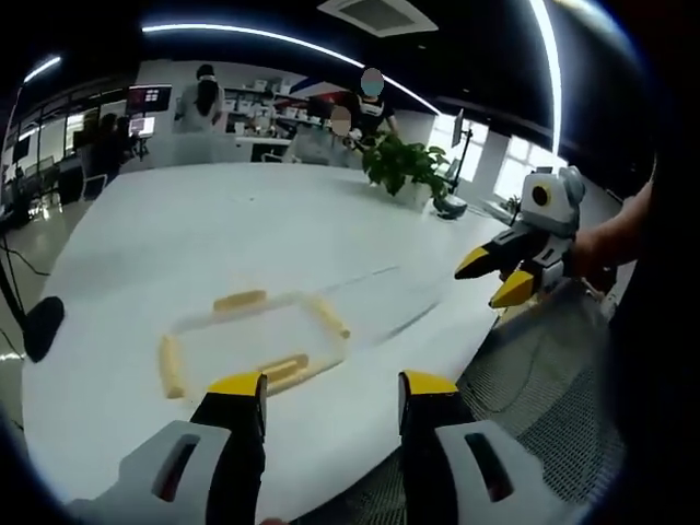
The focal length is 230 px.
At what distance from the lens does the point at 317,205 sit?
626 mm

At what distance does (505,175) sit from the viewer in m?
4.21

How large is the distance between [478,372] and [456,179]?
235.5 cm

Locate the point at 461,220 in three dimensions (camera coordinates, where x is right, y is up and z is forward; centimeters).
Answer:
(55.1, 21.0, 97.0)

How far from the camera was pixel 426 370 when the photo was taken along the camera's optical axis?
23.4 cm

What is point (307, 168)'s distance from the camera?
3.640 feet

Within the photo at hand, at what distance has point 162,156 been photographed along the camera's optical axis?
718 mm

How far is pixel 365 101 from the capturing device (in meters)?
1.41

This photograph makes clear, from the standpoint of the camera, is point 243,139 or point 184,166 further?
point 243,139

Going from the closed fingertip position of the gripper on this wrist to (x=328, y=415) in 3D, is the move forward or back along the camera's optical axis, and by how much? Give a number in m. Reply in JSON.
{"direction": "forward", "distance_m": 0.046}

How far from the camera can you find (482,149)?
4441 millimetres

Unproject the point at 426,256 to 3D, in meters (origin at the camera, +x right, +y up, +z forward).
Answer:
(0.189, 0.020, 0.505)

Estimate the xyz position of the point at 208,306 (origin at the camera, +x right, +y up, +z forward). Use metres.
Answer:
(-0.158, -0.048, 0.236)

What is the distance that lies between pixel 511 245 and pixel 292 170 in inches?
39.55

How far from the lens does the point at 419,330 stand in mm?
291

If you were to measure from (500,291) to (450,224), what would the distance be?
734mm

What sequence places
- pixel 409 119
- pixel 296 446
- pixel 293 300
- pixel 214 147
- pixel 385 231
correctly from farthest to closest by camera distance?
pixel 409 119, pixel 214 147, pixel 385 231, pixel 293 300, pixel 296 446

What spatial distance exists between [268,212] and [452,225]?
0.68 metres

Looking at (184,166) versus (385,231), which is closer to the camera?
(385,231)

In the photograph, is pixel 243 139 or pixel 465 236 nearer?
pixel 465 236

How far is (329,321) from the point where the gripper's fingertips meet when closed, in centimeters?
14.7

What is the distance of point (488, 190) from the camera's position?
15.130ft

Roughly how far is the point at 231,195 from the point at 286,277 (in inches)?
15.46

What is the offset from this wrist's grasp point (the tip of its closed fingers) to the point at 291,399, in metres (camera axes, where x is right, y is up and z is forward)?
(-0.043, -0.067, 0.051)

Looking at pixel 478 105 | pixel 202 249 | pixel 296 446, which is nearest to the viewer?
pixel 296 446

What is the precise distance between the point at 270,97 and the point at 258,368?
603.9cm

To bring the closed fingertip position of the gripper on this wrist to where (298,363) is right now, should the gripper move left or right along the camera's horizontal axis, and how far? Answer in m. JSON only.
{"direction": "left", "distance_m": 0.036}
